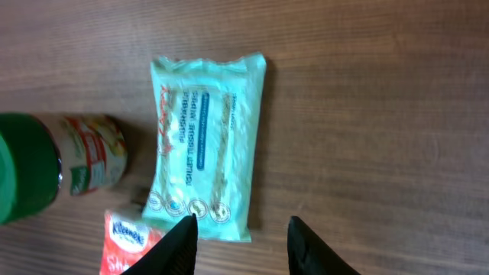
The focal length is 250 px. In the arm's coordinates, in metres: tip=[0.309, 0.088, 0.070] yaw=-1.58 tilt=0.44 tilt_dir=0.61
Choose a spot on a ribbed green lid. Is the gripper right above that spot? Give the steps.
Ribbed green lid: at (29, 167)
Spot straight below the gripper: (273, 179)
Gap right in the image ≈ -0.122 m
Gap up in the image ≈ 0.015 m
Image right, in the arm's axes = (cos(yaw), sin(yaw)) = (cos(-1.58), sin(-1.58)) = (-0.009, -1.000)
Image up, in the arm's axes = (-sin(yaw), cos(yaw)) = (1.000, -0.009)
Move = gap right × image right + gap up × image up = -0.122 × (-0.009, -1.000) + 0.015 × (1.000, -0.009) = (0.016, 0.122) m
New position = tip + move = (0.309, 0.088) + (0.016, 0.122) = (0.325, 0.210) m
Distance to move = √(0.016² + 0.122²) = 0.123 m
Lined up (within 0.02 m)? 0.123 ≥ 0.02, so no
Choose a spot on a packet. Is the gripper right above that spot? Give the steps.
Packet: at (208, 91)
Spot straight below the gripper: (273, 179)
Gap right in the image ≈ -0.037 m
Gap up in the image ≈ 0.059 m
Image right, in the arm's axes = (cos(yaw), sin(yaw)) = (cos(-1.58), sin(-1.58)) = (-0.009, -1.000)
Image up, in the arm's axes = (-sin(yaw), cos(yaw)) = (1.000, -0.009)
Move = gap right × image right + gap up × image up = -0.037 × (-0.009, -1.000) + 0.059 × (1.000, -0.009) = (0.059, 0.036) m
New position = tip + move = (0.309, 0.088) + (0.059, 0.036) = (0.368, 0.124) m
Distance to move = √(0.059² + 0.036²) = 0.069 m
Lined up (within 0.02 m)? 0.069 ≥ 0.02, so no
